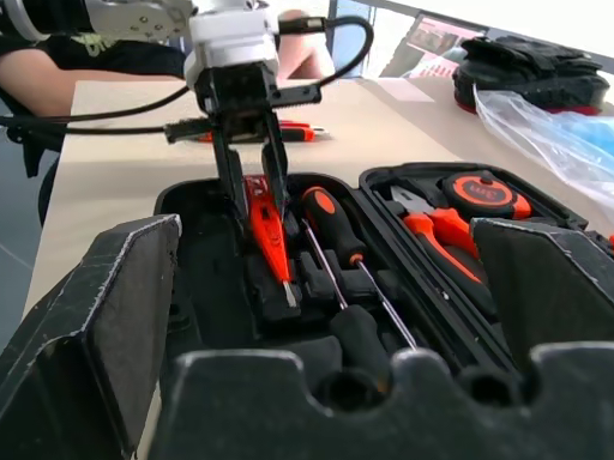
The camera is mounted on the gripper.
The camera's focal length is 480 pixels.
> Depth reading at the spot at pixel (593,210)?
A: 0.11 meters
B: 0.17 meters
C: 0.39 meters
D: 0.25 meters
C
> Estimate depth: the spot at pixel (371,234).
A: 0.15 meters
B: 0.31 meters
B
> Okay, the spot at pixel (416,262) versus the spot at pixel (507,74): which one's closer to the camera?
A: the spot at pixel (416,262)
B: the spot at pixel (507,74)
A
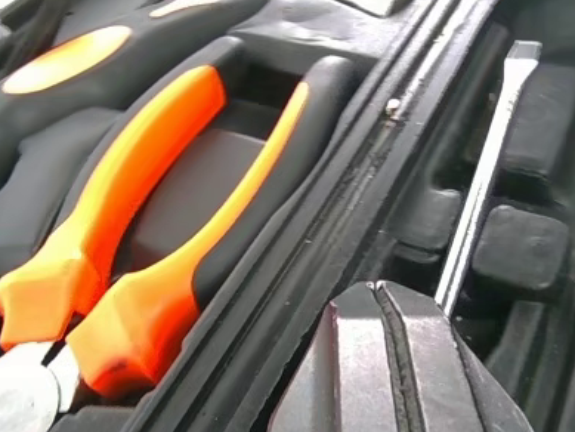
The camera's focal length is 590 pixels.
> Depth reading at the spot at pixel (220,351)?
A: 0.39 meters
B: 0.20 meters
C: 0.10 meters
D: 0.05 meters
C
> Estimate depth: the spot at pixel (19,290).
A: 0.07 meters
B: 0.12 meters
B
> Okay, the spot at pixel (185,222) versus the spot at pixel (249,343): which one's closer to the camera?
A: the spot at pixel (249,343)
B: the spot at pixel (185,222)
A
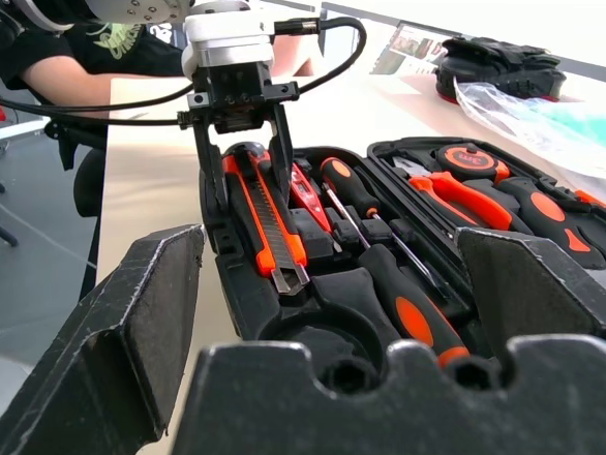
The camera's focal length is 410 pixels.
> Depth reading at the spot at pixel (380,127)?
A: 0.78 meters
B: 0.51 meters
B
> Estimate depth: the spot at pixel (387,151).
A: 0.21 meters
B: 0.38 meters
B
> Okay, the spot at pixel (557,347) versus the spot at pixel (595,188): which one's closer to the camera?
A: the spot at pixel (557,347)
B: the spot at pixel (595,188)
A
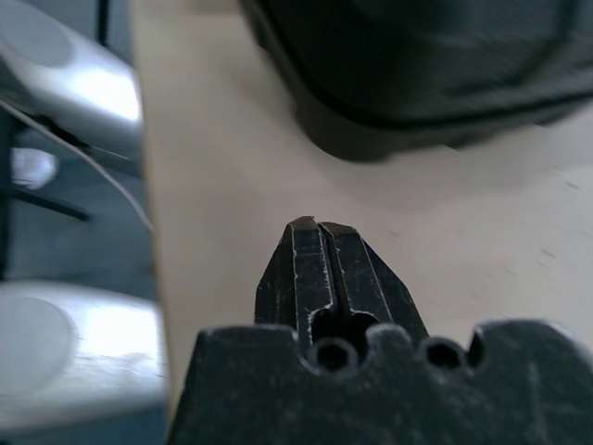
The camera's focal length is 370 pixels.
> Depth reading at the spot at pixel (333,183)?
A: 0.65 meters
B: 0.14 meters
C: 0.07 meters
D: 0.31 meters
B
> Estimate depth: the spot at pixel (271,388).
A: 0.09 meters
B: 0.05 meters
B
> Okay, the spot at pixel (470,293) versus the spot at pixel (79,349): which one's closer to the camera?
A: the spot at pixel (79,349)
B: the spot at pixel (470,293)
B
